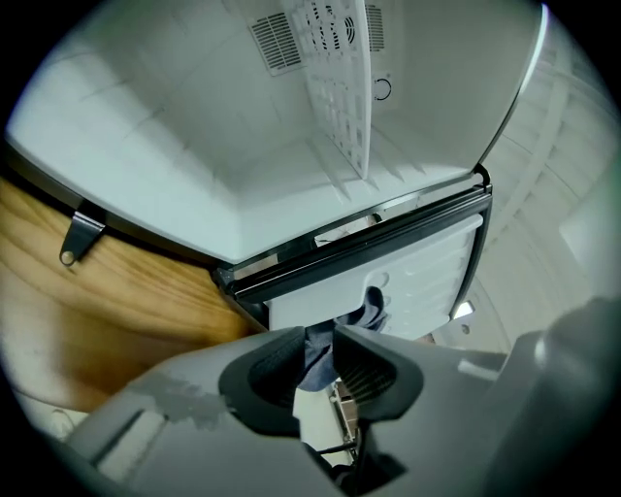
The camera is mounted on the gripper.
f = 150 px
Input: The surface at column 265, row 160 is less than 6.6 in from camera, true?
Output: No.
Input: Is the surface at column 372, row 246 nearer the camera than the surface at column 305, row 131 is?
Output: Yes.
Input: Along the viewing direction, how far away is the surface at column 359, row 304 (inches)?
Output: 6
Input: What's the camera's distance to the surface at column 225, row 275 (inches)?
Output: 8
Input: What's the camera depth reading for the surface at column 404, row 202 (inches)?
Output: 7
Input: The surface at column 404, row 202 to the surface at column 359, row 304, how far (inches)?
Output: 6
